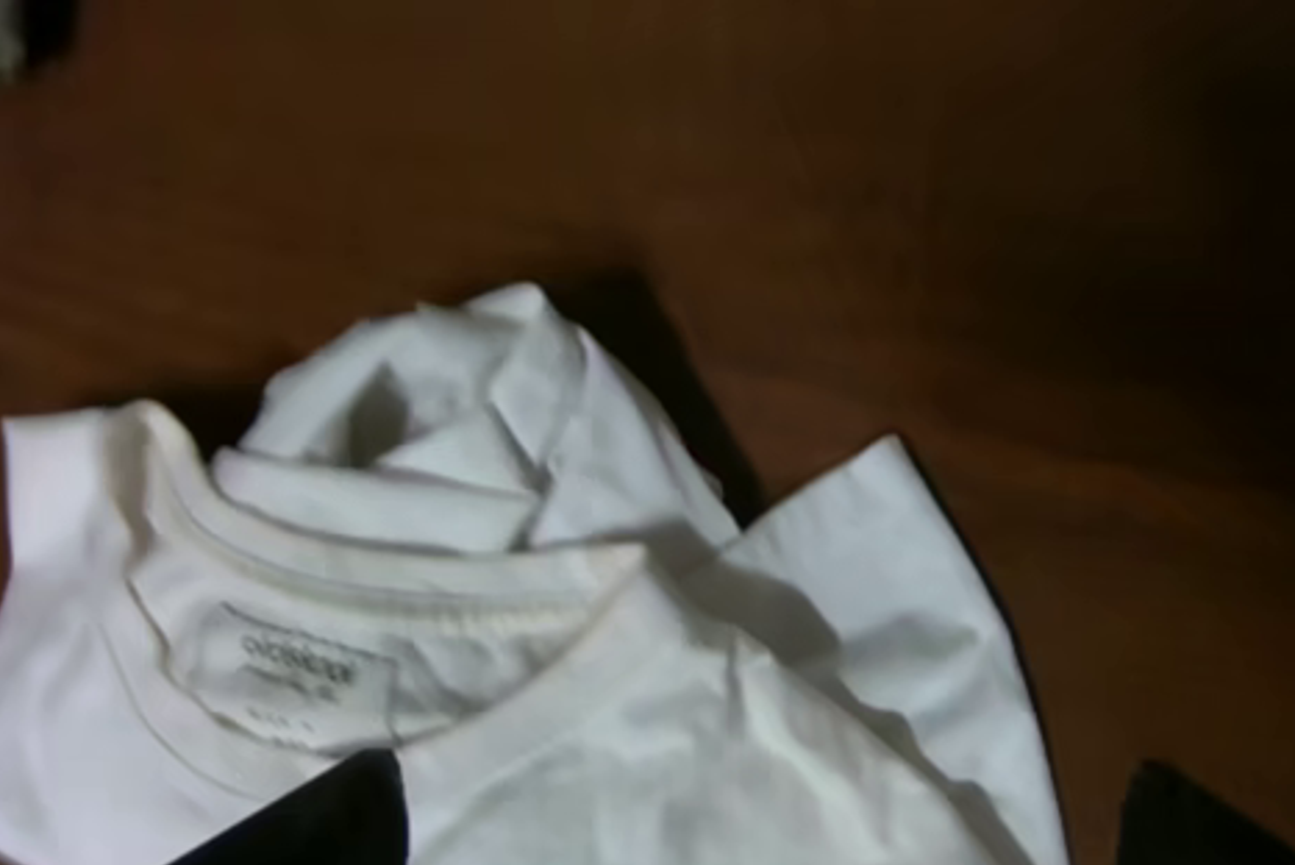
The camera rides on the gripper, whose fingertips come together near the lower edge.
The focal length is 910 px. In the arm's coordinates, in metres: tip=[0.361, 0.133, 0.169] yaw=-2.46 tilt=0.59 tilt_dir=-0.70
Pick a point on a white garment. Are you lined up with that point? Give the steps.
White garment: at (687, 844)
Going straight down, the gripper lands at: (839, 707)
Error right in the picture ≈ -0.043 m
Error up in the picture ≈ -0.039 m
Picture right, in the arm's axes = (cos(yaw), sin(yaw)) = (cos(-2.46), sin(-2.46)) = (-0.777, -0.630)
Picture up, in the arm's axes = (-sin(yaw), cos(yaw)) = (0.630, -0.777)
Move = error right × picture right + error up × picture up = -0.043 × (-0.777, -0.630) + (-0.039) × (0.630, -0.777) = (0.009, 0.057) m
New position = tip + move = (0.361, 0.133) + (0.009, 0.057) = (0.370, 0.190) m
Distance to move = √(0.009² + 0.057²) = 0.058 m
Lined up (within 0.02 m)? 0.058 ≥ 0.02, so no
